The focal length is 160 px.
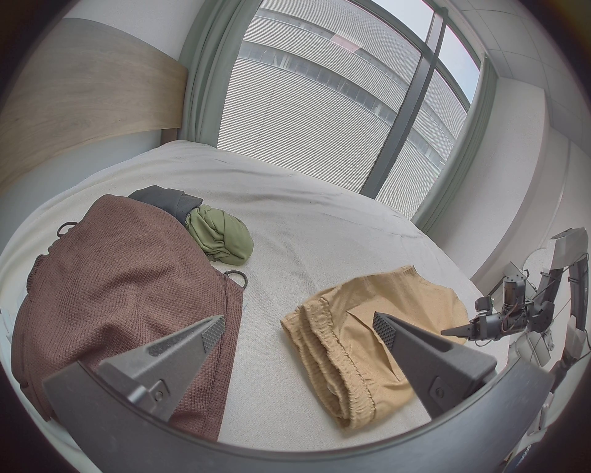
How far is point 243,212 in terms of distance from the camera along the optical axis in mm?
372

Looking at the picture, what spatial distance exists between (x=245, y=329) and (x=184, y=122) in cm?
119.0

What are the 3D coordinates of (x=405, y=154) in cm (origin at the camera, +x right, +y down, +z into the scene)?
(101.6, -76.1, 119.4)

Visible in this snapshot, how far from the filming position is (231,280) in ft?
0.69

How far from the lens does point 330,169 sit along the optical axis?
4.133ft

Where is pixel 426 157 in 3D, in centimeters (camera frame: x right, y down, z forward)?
(132.7, -80.4, 122.4)

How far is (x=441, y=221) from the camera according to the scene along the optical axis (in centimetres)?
151.3

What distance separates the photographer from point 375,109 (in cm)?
101.9

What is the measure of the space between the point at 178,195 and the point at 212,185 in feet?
0.67

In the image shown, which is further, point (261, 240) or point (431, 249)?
point (431, 249)

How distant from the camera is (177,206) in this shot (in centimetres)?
21.8

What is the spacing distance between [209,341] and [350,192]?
1.24m

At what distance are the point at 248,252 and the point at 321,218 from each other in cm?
30.7

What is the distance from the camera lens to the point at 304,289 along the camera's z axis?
257mm

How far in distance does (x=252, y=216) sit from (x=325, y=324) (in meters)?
0.29

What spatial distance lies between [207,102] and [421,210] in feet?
7.10

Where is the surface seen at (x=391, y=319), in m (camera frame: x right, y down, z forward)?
(0.053, 0.046, 0.074)

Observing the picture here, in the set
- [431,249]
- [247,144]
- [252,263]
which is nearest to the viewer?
[252,263]

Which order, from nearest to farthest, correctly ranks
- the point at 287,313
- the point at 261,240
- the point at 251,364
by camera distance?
1. the point at 251,364
2. the point at 287,313
3. the point at 261,240

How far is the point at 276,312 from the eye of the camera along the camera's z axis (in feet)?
0.68

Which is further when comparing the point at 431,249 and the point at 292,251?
the point at 431,249

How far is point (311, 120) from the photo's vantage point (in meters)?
1.01

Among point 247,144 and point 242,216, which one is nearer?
point 242,216
